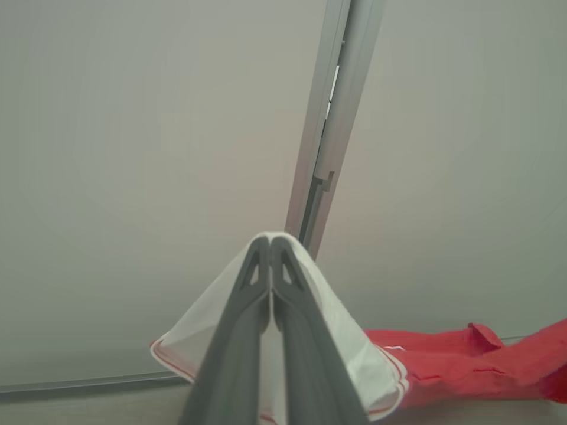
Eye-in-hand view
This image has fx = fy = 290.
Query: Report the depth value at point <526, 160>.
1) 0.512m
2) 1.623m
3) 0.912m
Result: 1)
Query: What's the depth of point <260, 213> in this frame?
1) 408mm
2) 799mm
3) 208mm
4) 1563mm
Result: 1)
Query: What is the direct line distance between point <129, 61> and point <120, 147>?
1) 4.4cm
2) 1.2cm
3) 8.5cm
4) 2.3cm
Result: 3)
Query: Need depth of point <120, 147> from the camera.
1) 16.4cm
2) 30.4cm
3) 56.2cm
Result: 2)
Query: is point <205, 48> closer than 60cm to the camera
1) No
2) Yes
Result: 2)
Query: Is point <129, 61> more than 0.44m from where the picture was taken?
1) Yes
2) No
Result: 2)
